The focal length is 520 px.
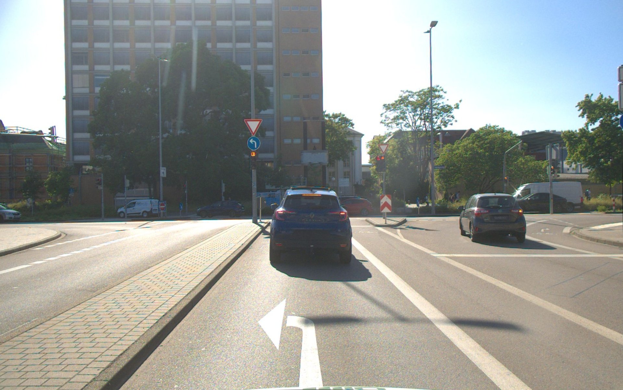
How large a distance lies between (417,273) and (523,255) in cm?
455

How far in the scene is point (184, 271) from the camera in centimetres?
926

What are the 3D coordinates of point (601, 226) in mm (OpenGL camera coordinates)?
(11885, -1354, -21894)

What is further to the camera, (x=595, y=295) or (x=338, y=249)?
(x=338, y=249)

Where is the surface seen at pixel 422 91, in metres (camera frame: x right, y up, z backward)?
(15.80, 14.32, -78.34)

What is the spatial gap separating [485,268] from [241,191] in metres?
60.0

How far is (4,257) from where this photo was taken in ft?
45.6

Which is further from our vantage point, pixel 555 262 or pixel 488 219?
pixel 488 219

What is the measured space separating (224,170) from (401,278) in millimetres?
56618

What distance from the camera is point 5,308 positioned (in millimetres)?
7196

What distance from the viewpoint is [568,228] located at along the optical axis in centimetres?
2160

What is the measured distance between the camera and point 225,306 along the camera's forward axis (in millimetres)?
7026

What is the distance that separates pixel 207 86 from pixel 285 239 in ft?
178

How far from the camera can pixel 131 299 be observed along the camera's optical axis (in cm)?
692

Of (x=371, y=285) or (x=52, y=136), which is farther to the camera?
(x=52, y=136)

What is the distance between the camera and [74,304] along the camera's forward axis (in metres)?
7.22

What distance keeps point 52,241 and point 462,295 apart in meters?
16.1

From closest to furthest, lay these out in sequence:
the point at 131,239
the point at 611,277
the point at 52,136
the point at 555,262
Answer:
the point at 611,277 → the point at 555,262 → the point at 131,239 → the point at 52,136

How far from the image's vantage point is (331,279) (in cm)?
927

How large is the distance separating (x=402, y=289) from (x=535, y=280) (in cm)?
268

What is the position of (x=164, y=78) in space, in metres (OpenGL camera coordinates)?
(-20.40, 14.48, -70.50)

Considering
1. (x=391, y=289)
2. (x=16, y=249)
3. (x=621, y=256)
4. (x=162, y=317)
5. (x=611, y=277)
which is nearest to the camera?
(x=162, y=317)

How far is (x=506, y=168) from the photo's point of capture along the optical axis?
5163 cm
